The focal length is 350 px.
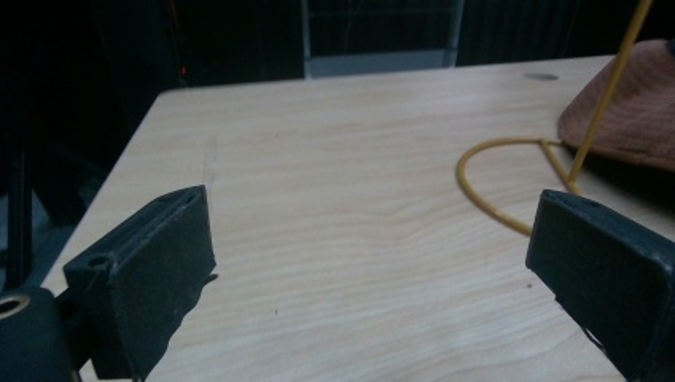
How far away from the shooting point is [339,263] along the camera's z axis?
0.192 m

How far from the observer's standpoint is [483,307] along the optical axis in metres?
0.164

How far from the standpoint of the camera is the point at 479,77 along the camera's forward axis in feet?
1.711

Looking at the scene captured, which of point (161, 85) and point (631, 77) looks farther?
point (161, 85)

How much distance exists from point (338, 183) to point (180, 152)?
0.159 m

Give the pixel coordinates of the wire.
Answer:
[500,142]

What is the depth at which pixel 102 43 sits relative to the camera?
38.50 inches

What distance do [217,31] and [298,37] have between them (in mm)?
392

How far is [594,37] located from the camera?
135.5 centimetres

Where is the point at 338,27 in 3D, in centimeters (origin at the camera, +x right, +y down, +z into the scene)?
(0.4, -87.4, 184.0)

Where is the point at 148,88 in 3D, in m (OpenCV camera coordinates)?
(-0.652, -0.357, 1.187)

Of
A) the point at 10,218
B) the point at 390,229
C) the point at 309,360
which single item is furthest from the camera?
the point at 10,218

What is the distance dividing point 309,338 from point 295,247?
62 mm

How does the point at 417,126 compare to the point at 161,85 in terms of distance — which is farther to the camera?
the point at 161,85

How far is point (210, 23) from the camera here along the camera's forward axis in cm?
164.7

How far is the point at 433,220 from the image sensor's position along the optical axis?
8.80 inches

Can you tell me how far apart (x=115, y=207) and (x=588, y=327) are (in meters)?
0.273

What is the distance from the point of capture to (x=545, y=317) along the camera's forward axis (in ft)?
0.521
